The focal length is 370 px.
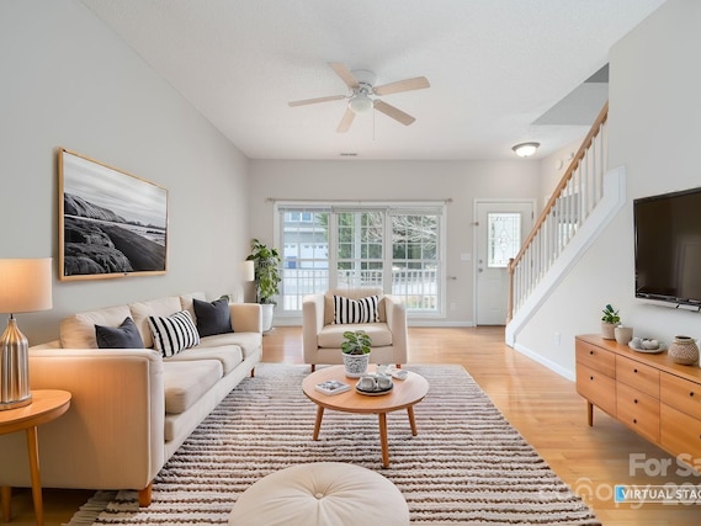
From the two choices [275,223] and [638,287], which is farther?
[275,223]

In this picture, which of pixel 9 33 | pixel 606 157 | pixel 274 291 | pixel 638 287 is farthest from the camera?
pixel 274 291

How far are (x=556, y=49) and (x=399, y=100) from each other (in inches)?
57.4

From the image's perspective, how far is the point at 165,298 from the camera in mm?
3280

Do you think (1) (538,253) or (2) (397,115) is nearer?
(2) (397,115)

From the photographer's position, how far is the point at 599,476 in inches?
78.7

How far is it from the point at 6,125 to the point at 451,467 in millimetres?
3008

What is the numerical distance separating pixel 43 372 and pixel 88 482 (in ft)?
1.84

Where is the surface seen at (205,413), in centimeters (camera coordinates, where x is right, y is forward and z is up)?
(-94, 245, -98)

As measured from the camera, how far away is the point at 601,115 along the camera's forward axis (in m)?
3.13

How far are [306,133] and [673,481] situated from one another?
474 cm

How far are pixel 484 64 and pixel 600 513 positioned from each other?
3.22 m

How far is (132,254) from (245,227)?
3.10 metres

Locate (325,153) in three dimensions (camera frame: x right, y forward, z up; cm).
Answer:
(-38, 586, 172)

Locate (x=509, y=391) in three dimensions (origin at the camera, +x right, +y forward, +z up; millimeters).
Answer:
(1420, 3272, -1142)

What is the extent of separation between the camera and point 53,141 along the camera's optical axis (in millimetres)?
2294

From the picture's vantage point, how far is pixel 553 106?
13.9 ft

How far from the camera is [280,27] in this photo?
2.68 meters

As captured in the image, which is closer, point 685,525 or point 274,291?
point 685,525

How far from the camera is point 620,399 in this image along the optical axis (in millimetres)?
2257

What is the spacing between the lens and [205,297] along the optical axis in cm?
430

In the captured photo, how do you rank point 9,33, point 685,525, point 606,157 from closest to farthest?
point 685,525 < point 9,33 < point 606,157

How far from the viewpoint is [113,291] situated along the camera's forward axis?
2.87m
